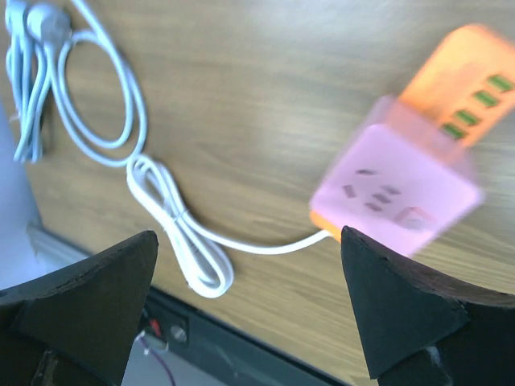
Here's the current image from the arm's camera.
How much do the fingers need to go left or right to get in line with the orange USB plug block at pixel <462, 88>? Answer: Right 114 mm.
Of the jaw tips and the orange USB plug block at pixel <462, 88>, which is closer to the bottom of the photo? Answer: The jaw tips.
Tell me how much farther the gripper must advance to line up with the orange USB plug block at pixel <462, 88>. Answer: 69 mm.
